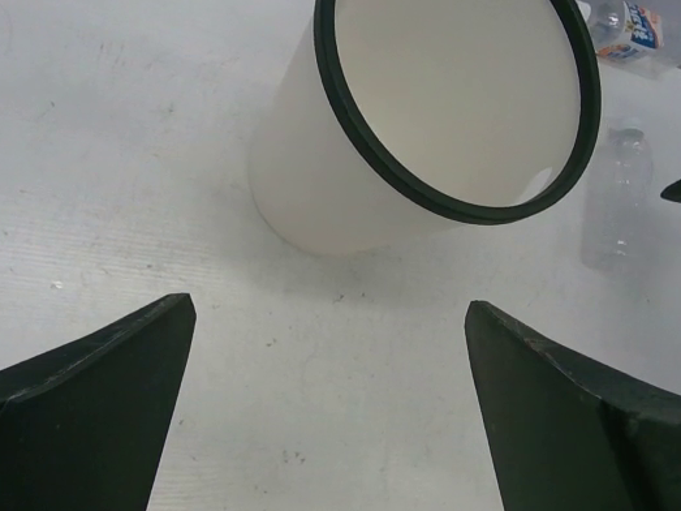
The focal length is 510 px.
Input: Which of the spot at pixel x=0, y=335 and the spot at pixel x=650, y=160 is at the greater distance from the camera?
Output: The spot at pixel x=650, y=160, I'd say.
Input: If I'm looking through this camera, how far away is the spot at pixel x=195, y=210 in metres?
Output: The depth is 0.460 m.
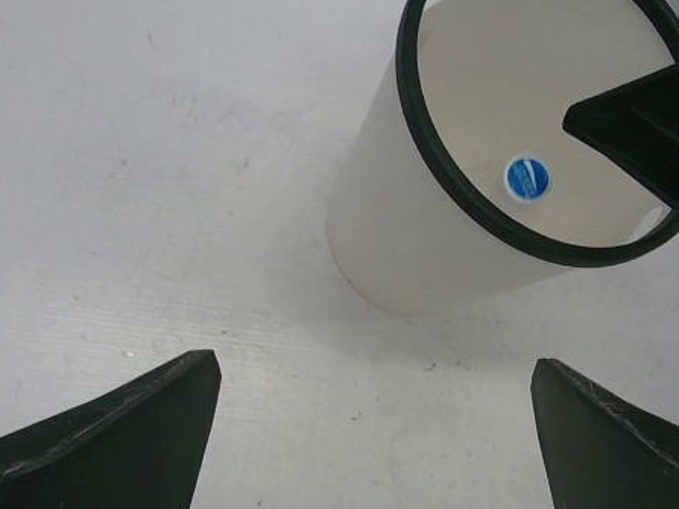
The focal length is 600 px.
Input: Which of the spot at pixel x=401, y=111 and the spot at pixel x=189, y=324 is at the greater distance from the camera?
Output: The spot at pixel x=189, y=324, I'd say.
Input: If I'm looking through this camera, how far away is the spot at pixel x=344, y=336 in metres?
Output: The depth is 0.499 m.
